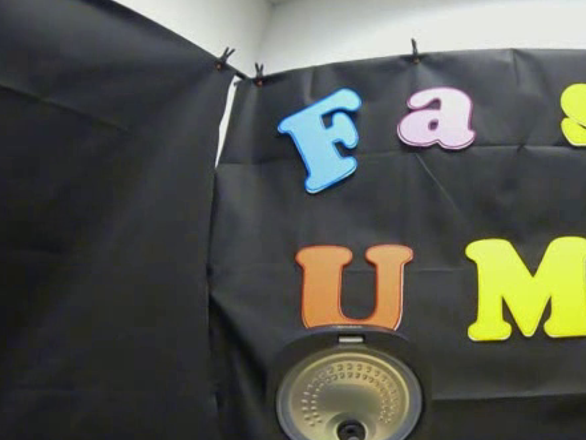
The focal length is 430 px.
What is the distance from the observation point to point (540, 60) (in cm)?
112.8

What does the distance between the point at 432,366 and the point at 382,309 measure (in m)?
0.224

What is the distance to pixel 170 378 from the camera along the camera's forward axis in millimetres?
1057

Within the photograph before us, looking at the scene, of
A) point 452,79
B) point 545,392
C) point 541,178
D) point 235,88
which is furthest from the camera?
point 235,88

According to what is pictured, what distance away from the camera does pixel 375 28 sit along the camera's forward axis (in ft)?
6.245

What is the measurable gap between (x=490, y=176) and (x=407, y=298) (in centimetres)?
46.1

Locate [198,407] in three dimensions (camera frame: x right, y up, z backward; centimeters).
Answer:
(-30.8, -56.7, -108.4)

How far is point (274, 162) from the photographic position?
53.07 inches

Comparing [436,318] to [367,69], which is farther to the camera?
[367,69]

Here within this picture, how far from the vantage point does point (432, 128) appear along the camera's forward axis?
1206 millimetres

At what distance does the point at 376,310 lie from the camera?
1.114 m

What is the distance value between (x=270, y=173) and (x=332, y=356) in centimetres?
91.4

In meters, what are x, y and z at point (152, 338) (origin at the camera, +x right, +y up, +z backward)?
(-0.396, -0.326, -1.055)

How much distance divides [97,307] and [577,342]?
123.4 cm

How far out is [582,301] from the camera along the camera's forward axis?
0.896m

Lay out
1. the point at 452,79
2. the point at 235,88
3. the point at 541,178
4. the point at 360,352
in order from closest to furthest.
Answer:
the point at 360,352 < the point at 541,178 < the point at 452,79 < the point at 235,88

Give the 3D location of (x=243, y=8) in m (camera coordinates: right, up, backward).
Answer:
(-0.395, 1.331, -2.123)

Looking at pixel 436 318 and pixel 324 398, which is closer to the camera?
pixel 324 398

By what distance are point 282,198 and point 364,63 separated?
58.5 cm

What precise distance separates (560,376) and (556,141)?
30.28 inches

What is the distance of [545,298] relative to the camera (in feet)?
3.098

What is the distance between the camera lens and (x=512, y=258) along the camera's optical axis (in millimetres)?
1020

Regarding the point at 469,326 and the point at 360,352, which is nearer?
the point at 360,352
